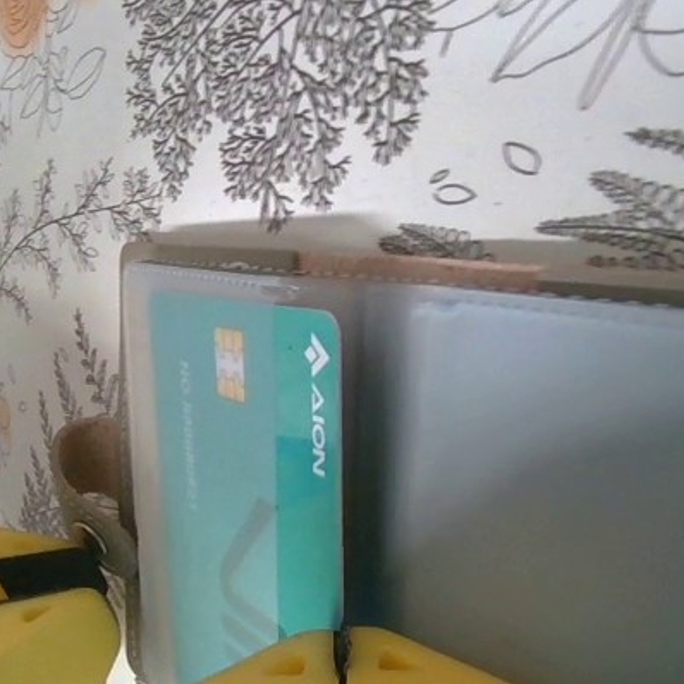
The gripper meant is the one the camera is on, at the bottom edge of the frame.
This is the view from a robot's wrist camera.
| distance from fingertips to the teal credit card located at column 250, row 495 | 3cm. |
